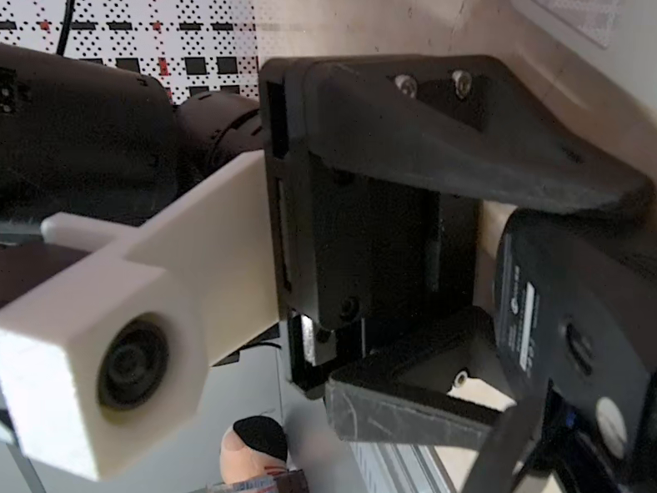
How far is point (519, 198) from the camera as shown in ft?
0.376

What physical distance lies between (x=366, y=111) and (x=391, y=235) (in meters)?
0.046

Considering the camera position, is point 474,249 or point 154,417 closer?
point 154,417

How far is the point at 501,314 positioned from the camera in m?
0.135

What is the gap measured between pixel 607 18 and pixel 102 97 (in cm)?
15.8

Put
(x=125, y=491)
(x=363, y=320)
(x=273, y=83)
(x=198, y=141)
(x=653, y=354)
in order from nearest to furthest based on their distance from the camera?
(x=653, y=354)
(x=273, y=83)
(x=363, y=320)
(x=198, y=141)
(x=125, y=491)

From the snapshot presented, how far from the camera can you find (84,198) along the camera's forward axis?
20.5 centimetres

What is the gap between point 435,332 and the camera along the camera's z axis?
0.182 m

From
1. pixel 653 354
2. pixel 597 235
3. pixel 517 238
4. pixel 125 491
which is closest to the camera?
pixel 653 354

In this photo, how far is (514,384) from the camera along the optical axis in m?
0.132

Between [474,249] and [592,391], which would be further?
[474,249]

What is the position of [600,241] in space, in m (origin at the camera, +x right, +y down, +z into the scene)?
(0.053, -0.001, 0.100)

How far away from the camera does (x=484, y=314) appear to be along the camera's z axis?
0.623 ft

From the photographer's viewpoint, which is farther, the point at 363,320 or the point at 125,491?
the point at 125,491

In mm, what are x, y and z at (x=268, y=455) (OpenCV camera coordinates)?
(-80, 290, 853)

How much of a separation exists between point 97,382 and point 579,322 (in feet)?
0.294

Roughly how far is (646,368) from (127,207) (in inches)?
7.04

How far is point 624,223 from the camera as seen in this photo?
0.345 ft

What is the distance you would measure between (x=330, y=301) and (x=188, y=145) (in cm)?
9.1

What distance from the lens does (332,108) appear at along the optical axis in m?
0.139

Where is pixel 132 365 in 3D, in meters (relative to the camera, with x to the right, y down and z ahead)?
(-0.037, 0.022, 0.121)

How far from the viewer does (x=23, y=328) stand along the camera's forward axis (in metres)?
0.108

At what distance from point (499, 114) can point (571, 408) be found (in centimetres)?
7.7
